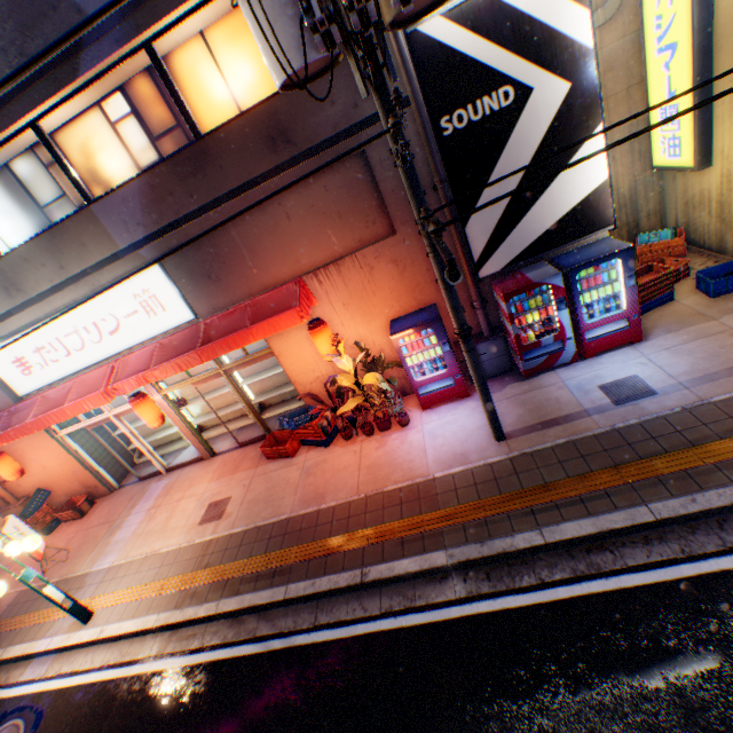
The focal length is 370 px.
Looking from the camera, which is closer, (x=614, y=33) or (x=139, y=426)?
(x=614, y=33)

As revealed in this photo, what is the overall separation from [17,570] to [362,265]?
12.7 m

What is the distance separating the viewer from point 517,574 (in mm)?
5008

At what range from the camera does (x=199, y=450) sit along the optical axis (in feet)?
35.5

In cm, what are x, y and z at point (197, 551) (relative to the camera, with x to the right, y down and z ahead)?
(-359, 393, 779)

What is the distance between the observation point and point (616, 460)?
5.55m

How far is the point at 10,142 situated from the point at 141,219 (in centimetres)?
268

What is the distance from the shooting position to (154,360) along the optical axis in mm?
8367

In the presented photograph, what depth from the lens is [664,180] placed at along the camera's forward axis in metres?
9.62

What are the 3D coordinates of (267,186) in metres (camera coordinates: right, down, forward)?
(-1.93, -3.51, 7.14)

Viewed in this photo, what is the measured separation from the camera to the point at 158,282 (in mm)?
8438

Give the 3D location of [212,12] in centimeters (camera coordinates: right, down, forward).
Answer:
(-269, -619, 640)

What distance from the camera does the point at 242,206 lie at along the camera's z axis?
7.35m

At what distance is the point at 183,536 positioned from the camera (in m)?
8.41

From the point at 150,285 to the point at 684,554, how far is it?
10573 millimetres

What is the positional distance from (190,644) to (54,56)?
33.9 feet

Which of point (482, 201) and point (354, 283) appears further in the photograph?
point (354, 283)

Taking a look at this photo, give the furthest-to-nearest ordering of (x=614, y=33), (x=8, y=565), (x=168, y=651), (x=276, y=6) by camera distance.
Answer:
1. (x=8, y=565)
2. (x=614, y=33)
3. (x=168, y=651)
4. (x=276, y=6)

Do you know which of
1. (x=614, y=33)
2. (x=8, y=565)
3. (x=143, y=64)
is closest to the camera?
(x=143, y=64)

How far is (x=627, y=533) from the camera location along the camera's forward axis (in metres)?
4.83

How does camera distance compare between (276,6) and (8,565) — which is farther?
(8,565)

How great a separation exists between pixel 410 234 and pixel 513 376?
3.86 metres

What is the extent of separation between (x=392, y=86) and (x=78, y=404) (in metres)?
9.65
